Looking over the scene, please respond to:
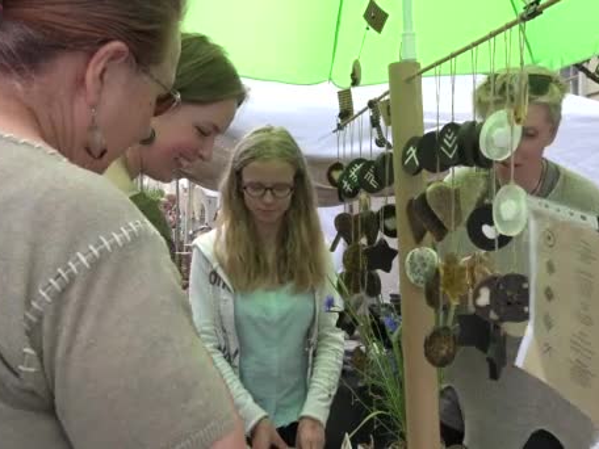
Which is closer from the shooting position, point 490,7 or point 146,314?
point 146,314

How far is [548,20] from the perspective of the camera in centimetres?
188

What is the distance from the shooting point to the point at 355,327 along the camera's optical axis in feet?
4.88

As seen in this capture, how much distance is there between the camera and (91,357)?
0.48 metres

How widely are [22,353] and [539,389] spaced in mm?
995

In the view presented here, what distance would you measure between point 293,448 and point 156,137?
82cm

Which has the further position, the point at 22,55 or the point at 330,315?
the point at 330,315

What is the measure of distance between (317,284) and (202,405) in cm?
119

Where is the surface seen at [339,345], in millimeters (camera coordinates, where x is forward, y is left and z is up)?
(1703, -101, -306)

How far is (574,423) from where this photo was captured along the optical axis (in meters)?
1.22

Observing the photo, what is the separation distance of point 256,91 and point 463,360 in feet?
8.37

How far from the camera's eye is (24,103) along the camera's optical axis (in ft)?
1.85

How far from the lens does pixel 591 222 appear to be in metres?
0.79

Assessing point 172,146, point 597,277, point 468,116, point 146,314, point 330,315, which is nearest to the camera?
point 146,314

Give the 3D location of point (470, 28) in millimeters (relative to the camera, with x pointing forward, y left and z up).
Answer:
(1893, -486, 557)

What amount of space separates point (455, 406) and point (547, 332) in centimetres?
62

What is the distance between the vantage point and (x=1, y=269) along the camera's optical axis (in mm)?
491

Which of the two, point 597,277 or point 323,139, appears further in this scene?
point 323,139

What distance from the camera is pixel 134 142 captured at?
649 mm

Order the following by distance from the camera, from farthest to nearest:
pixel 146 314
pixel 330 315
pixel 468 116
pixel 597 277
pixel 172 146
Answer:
pixel 468 116 → pixel 330 315 → pixel 172 146 → pixel 597 277 → pixel 146 314

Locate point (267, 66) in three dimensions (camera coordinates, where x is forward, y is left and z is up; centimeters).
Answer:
(228, 11, 53)

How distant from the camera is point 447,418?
1449mm

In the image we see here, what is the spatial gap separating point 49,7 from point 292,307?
1.17 metres
